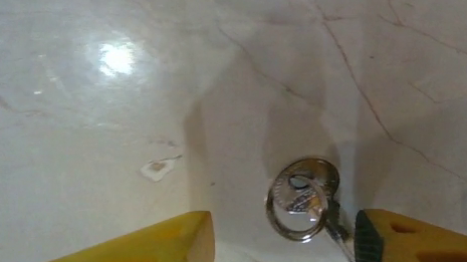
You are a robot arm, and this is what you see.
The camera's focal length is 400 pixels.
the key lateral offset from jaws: Right by 0.5 cm
